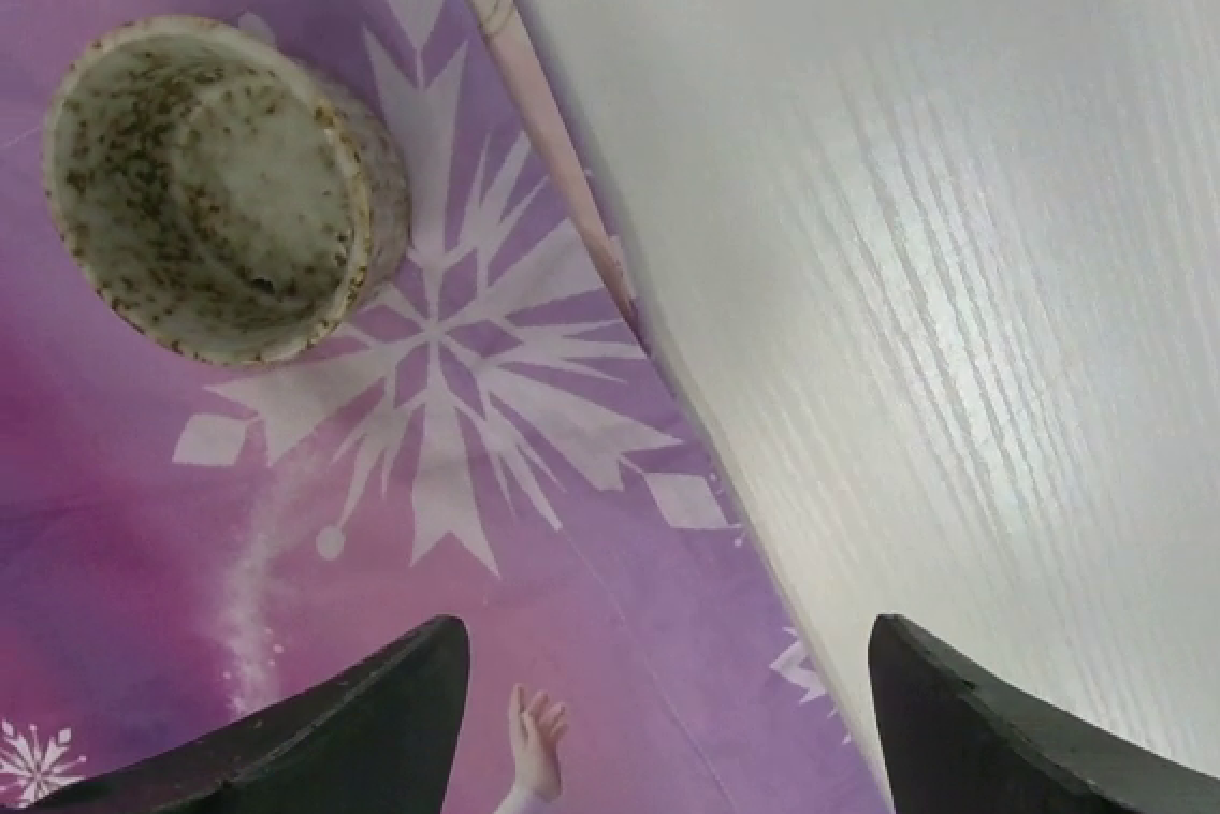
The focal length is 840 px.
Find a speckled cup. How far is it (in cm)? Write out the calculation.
Position in the image: (215, 185)
Opposite edges: (103, 298), (326, 75)
Size in pixels = sqrt((326 - 103)^2 + (298 - 75)^2) = 315 px
Real size ≈ 7.3 cm
Distance = focal length * real size / size in pixels = 840 * 7.3 / 315 = 19.5 cm
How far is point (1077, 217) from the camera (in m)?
0.213
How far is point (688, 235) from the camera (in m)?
0.218
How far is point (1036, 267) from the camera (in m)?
0.218
